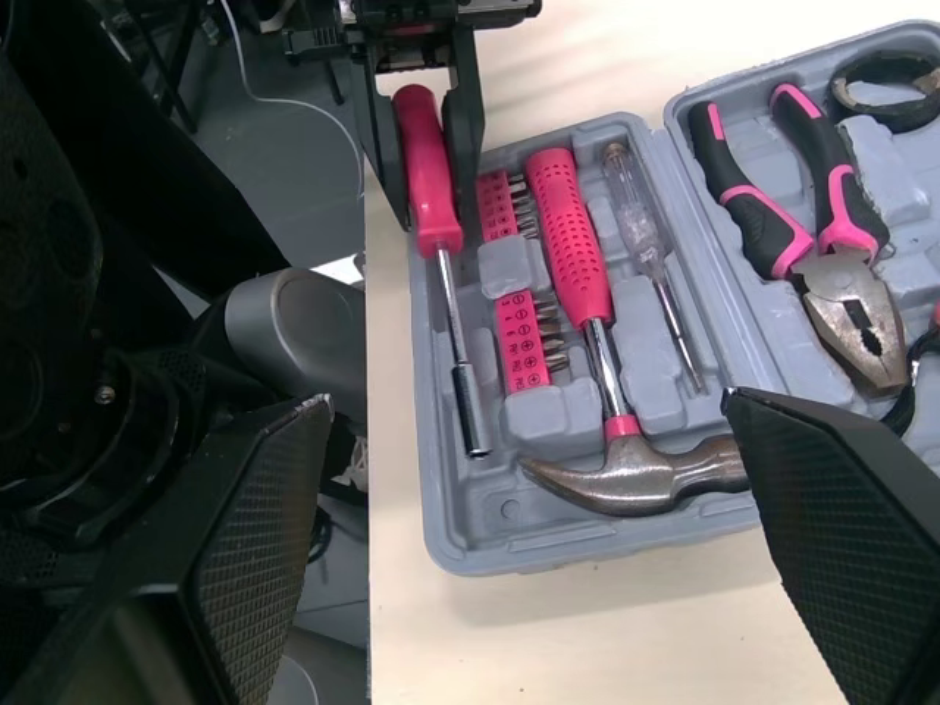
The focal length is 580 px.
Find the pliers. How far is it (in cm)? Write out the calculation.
Position in the image: (849, 307)
Endpoints: (756, 269), (870, 206)
Size in the image = √((870 - 756)² + (269 - 206)²) = 130 px
Actual size ≈ 4.8 cm
Distance = focal length × actual size / size in the image = 580 × 4.8 / 130 = 21.4 cm
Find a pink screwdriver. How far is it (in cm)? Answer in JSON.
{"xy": [426, 154], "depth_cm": 23.3}
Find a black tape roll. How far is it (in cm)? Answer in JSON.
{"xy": [915, 69], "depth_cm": 24.6}
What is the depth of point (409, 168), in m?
0.23
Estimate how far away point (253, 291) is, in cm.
38.5
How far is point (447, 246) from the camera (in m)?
0.23
